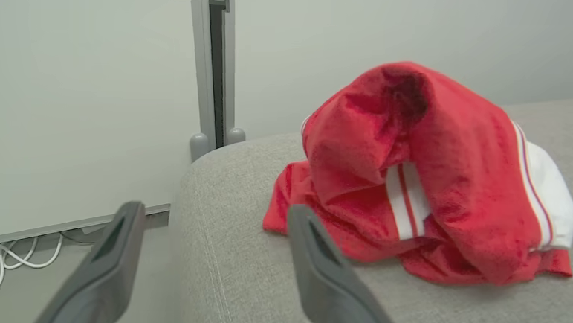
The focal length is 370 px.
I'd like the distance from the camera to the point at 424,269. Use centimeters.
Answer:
26.9 cm
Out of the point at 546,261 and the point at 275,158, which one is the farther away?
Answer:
the point at 275,158
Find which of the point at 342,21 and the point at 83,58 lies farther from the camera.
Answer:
the point at 342,21
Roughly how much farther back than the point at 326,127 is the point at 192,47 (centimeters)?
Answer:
42.1 cm
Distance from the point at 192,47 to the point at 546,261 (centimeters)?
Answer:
58.2 cm
